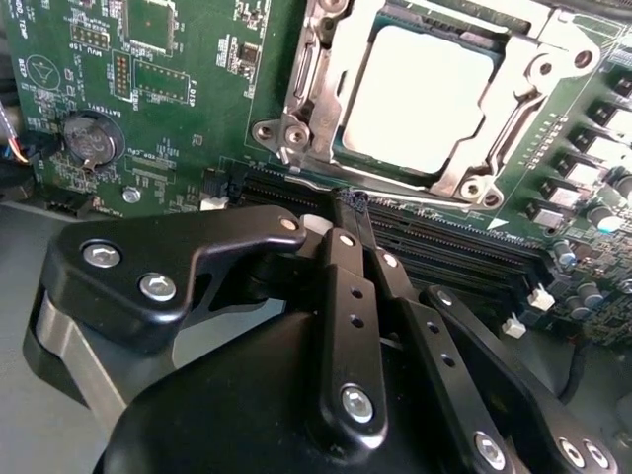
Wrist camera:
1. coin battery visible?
yes
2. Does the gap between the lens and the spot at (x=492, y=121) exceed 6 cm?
yes
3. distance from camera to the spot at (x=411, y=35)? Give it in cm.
11.6 cm
